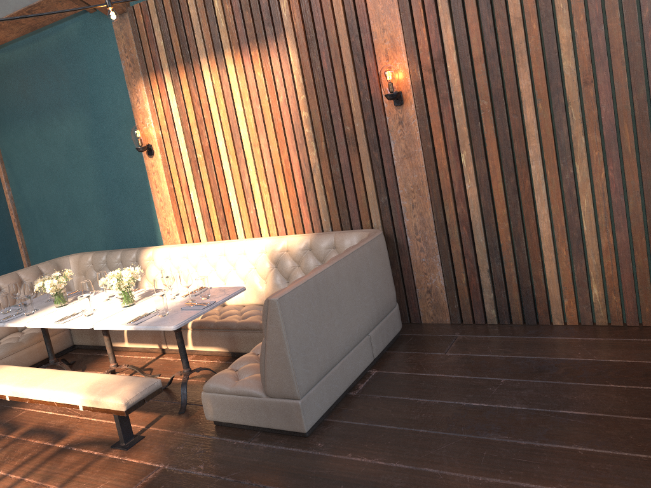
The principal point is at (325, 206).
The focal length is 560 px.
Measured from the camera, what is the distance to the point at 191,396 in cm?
411

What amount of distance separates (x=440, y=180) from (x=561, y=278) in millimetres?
1124

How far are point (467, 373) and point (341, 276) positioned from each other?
103 cm

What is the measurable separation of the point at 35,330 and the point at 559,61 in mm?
5280

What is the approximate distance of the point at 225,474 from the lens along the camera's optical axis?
3036 mm

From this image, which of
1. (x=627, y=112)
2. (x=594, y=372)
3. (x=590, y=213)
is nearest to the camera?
(x=594, y=372)

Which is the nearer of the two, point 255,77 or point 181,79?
point 255,77

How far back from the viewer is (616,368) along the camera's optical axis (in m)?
3.36

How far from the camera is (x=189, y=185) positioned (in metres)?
5.58

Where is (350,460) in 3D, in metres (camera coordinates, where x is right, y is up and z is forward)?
(0.13, -1.34, 2.95)

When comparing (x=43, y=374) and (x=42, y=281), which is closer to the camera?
(x=43, y=374)

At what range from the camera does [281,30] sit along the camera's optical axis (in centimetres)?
472

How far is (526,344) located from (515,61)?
1977 mm

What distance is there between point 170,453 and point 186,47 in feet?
11.5

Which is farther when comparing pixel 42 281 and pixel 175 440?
pixel 42 281

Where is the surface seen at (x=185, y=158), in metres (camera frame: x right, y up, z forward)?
(-1.38, 0.47, 5.53)

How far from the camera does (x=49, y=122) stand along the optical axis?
6.51m

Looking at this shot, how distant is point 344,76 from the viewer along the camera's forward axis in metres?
4.55

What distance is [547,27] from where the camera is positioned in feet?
12.3

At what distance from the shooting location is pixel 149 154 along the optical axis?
576cm

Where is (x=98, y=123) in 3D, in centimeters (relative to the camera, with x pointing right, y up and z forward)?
(-247, 90, 612)

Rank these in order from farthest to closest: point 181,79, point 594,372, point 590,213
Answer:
point 181,79
point 590,213
point 594,372

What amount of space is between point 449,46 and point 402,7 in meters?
0.47
